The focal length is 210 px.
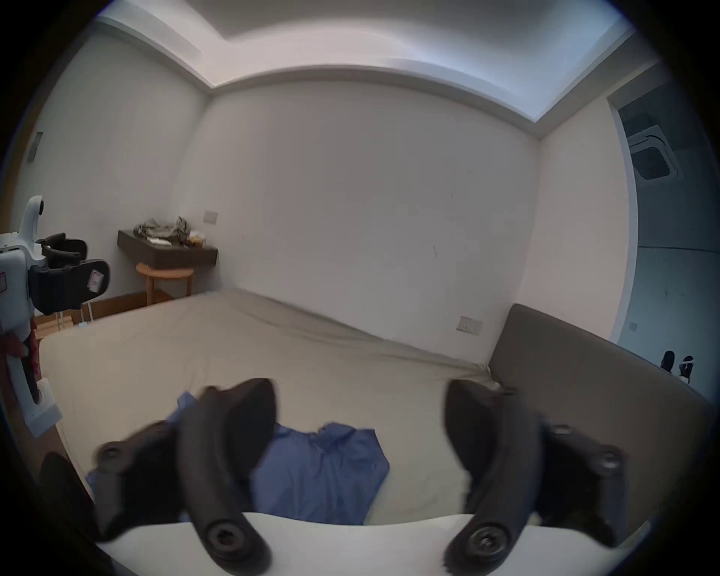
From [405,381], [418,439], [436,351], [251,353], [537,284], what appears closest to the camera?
[418,439]

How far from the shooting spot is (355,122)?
122.9cm

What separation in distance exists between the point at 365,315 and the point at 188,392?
43.55 inches

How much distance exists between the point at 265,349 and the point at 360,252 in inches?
32.27

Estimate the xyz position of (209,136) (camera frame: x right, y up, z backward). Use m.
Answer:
(-1.479, 1.487, -1.369)

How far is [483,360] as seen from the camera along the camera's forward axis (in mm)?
1327

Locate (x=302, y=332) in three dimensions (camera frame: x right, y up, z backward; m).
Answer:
(-0.326, -0.246, -1.145)

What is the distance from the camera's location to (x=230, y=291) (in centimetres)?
136.8

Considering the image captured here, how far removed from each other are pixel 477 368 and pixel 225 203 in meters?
2.293

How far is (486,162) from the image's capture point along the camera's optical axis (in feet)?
3.772

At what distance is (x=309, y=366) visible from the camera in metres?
0.852

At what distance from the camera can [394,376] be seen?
37.53 inches

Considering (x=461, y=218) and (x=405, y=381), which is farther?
(x=461, y=218)

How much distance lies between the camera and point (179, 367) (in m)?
0.531

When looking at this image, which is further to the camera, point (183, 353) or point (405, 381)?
point (405, 381)

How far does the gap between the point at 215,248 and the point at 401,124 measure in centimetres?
174.1

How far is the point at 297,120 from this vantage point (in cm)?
127.4

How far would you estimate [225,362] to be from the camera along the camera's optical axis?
0.676 m

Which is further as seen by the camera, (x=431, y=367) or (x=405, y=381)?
(x=431, y=367)

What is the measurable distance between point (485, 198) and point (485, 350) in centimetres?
106.0

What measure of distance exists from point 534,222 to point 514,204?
0.700 feet

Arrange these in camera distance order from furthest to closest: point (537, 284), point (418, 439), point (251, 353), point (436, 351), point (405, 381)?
point (436, 351), point (537, 284), point (405, 381), point (251, 353), point (418, 439)

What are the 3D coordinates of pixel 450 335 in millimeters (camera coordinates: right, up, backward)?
(616, -317, -1342)
